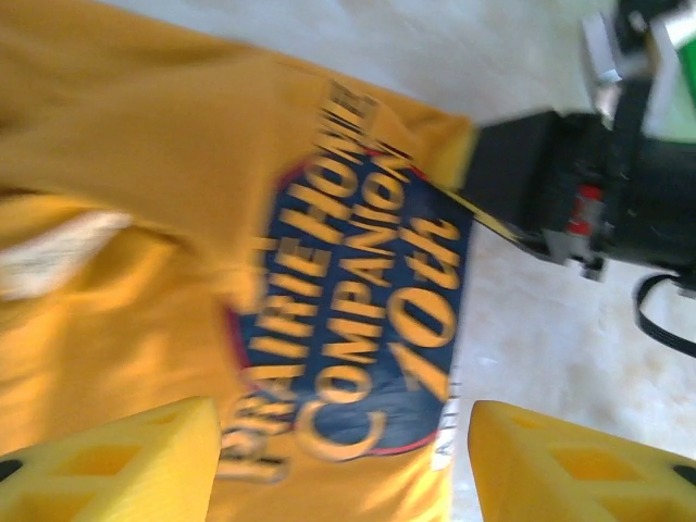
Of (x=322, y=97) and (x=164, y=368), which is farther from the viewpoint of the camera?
(x=322, y=97)

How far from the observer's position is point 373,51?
0.26 m

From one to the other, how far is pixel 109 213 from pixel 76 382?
7.3 cm

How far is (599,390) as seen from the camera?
31.2cm

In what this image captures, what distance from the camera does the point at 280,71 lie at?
21.6 cm

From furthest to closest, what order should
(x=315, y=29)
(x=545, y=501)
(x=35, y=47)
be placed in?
(x=315, y=29) → (x=35, y=47) → (x=545, y=501)

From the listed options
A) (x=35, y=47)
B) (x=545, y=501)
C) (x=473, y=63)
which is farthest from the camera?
(x=473, y=63)

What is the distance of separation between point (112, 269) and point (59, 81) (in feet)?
0.28

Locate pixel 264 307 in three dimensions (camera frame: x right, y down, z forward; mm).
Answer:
(-35, 20, 197)

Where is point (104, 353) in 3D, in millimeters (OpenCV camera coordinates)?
(-103, 39, 185)

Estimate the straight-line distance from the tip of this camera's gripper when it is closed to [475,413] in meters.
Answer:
0.03

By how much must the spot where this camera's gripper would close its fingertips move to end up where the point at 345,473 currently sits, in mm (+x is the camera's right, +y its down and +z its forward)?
(1, 66, 111)

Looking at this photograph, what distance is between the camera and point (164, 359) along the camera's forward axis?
0.19 meters

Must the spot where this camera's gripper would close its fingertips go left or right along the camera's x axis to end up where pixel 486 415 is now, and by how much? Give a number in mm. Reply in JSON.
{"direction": "right", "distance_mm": 28}

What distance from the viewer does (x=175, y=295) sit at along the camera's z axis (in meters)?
0.20

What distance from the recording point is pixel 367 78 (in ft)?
0.83

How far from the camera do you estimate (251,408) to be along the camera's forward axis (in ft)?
0.64

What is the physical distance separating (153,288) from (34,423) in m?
0.07

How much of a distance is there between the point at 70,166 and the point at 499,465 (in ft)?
0.61

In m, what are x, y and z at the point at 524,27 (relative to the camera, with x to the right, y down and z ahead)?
(0.133, -0.172, 0.307)

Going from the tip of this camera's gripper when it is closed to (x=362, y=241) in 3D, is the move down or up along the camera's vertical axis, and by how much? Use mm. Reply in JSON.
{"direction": "up", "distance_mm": 46}

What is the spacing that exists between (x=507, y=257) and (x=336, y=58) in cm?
16.6

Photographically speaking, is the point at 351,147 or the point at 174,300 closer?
the point at 174,300

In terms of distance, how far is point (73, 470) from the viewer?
0.07 meters

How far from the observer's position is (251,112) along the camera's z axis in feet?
0.66

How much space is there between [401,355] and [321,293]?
50 millimetres

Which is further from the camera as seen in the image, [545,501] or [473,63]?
[473,63]
